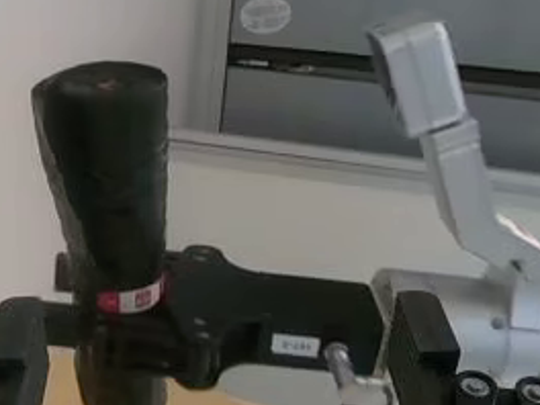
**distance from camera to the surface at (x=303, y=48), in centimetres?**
105 cm

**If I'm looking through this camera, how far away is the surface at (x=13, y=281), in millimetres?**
723 mm

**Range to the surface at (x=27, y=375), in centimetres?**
16 cm

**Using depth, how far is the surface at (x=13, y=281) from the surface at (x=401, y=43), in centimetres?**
53 cm

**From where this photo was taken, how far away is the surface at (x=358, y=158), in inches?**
32 in

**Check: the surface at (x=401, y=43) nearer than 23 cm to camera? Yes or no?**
no

